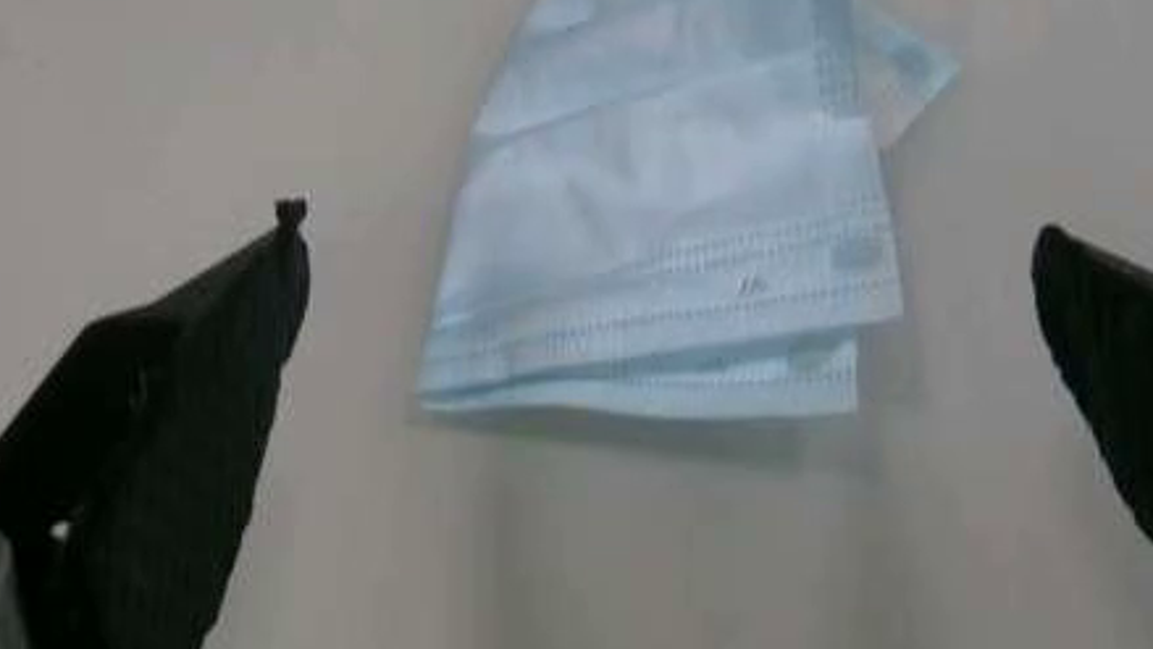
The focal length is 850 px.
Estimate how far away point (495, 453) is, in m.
0.159
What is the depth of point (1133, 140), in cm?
16.9
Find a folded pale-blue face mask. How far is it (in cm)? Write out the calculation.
Pixel: (694, 193)
Opposite edges: (528, 10), (930, 101)
Size in the image = √((930 - 528)² + (101 - 10)²) = 412 px
Real size ≈ 9.2 cm
Distance = focal length × real size / size in the image = 850 × 9.2 / 412 = 19.0 cm
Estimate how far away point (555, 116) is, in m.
0.191
